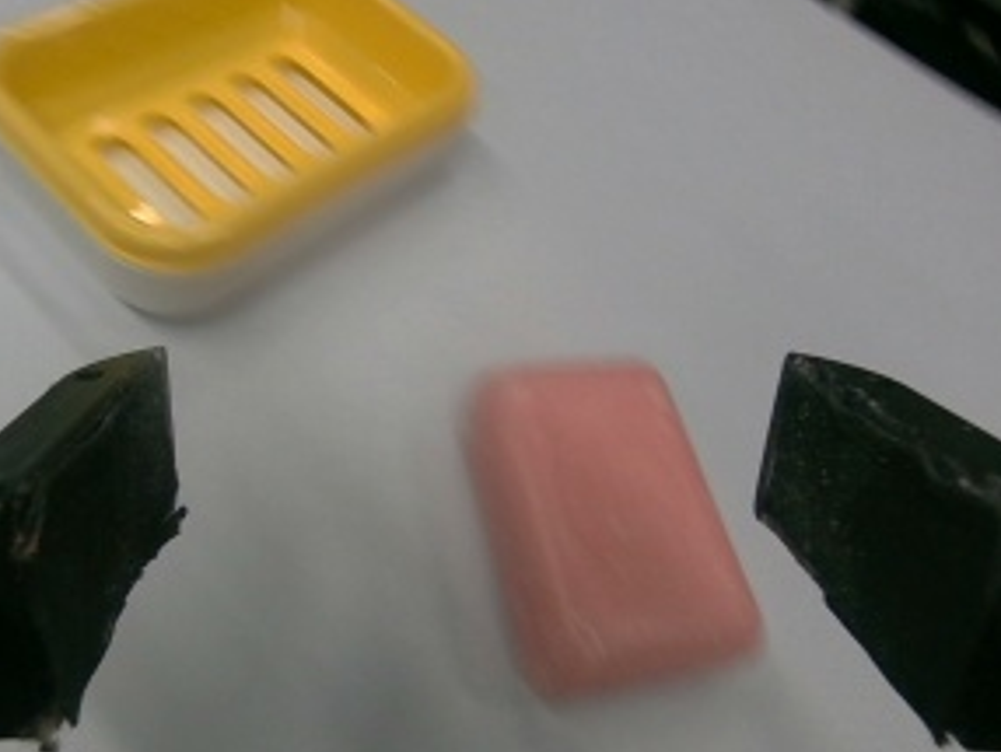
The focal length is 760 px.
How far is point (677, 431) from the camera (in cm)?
19.3
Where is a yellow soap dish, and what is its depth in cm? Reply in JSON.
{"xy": [208, 96], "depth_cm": 24.4}
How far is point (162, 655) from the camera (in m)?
0.168
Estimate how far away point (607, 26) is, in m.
0.335
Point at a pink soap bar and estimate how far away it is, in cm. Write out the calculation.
Position in the image: (631, 606)
Edges: (573, 369), (649, 678)
Apparent size = sqrt((649 - 573)**2 + (678 - 369)**2) = 318 px
Physical size ~ 7.4 cm
Distance = focal length * physical size / apparent size = 760 * 7.4 / 318 = 17.7 cm
